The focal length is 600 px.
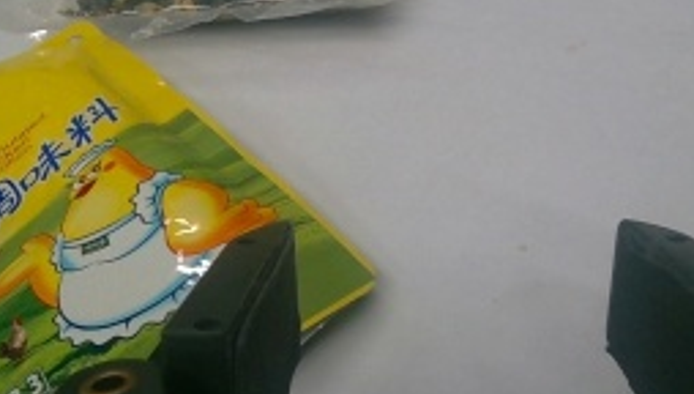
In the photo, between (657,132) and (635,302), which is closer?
(635,302)

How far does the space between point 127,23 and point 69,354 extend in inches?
7.16

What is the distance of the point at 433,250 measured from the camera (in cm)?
16.7

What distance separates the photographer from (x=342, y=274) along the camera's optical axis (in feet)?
0.507

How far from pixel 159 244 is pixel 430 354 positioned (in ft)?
0.243

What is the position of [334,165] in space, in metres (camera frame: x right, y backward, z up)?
(-0.004, -0.200, 0.010)

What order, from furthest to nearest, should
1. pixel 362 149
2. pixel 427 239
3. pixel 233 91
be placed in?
pixel 233 91 > pixel 362 149 > pixel 427 239

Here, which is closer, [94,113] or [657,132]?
[657,132]

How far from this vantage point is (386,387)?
143mm

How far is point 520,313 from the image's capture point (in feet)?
0.484

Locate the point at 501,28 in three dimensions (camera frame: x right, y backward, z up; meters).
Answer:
(0.061, -0.232, 0.066)

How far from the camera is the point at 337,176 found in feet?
0.645

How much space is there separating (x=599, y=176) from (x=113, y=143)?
0.148 meters

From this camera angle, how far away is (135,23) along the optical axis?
0.276m

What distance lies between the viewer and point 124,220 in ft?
0.542

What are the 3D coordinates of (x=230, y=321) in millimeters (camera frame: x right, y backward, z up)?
(-14, -71, -15)

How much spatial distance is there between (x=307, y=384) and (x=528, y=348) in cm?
5.6

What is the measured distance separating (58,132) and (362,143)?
0.330ft

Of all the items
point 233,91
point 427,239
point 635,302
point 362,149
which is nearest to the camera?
point 635,302

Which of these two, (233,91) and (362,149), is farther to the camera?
(233,91)

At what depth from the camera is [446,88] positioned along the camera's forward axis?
8.46 inches

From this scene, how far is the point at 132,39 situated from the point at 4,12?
112mm

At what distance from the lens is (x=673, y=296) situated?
75 millimetres
